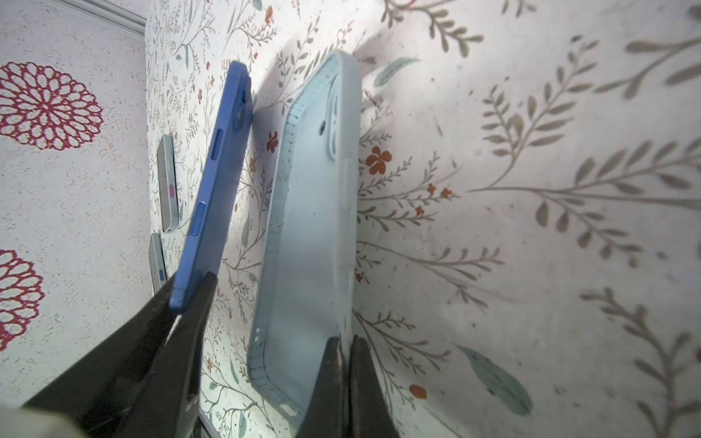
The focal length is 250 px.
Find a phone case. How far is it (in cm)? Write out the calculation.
Position in the image: (203, 250)
Edges: (189, 302), (248, 75)
Size in the image = √((248 − 189)² + (302 − 75)²) = 235 px
Real size ≈ 13.4 cm
Distance from the camera = focal length × real size / size in the image = 250 × 13.4 / 235 = 14.3 cm
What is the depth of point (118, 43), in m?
0.610
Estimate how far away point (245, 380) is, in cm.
22.9
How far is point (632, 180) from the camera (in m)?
0.065
